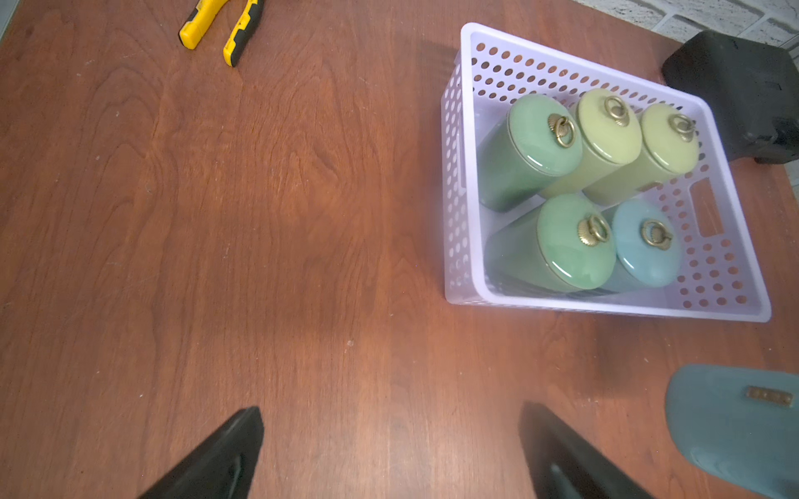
the blue-green tea canister located at (x=647, y=245) ahead of fingertips along the approach axis: 0.160 metres
the basket located at (x=506, y=66) ahead of fingertips along the approach axis: 0.309 metres
the blue-green tea canister located at (x=647, y=245) left-right relation to gripper: right
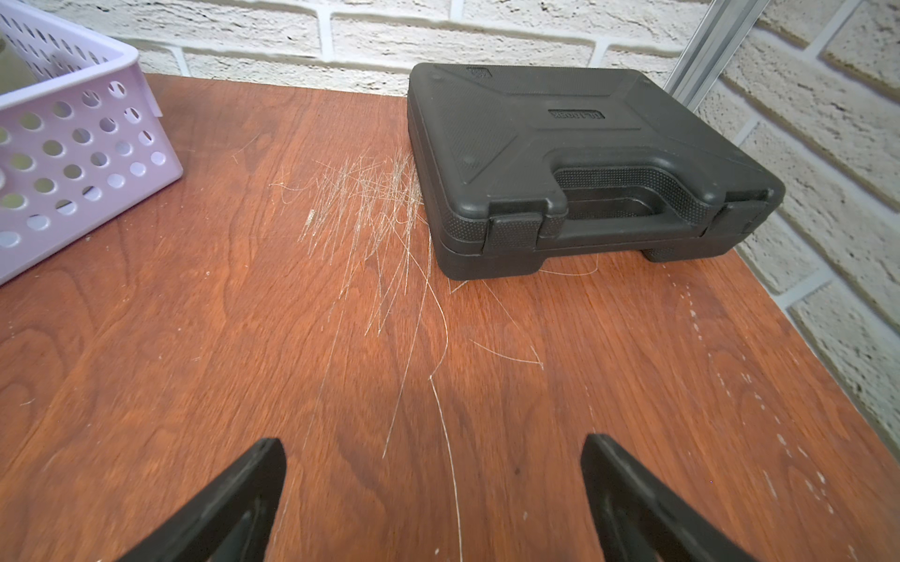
the basket located at (x=89, y=157) ahead of fingertips along the approach axis: 0.137 metres
the basket located at (x=89, y=157) left-right relation to gripper: left
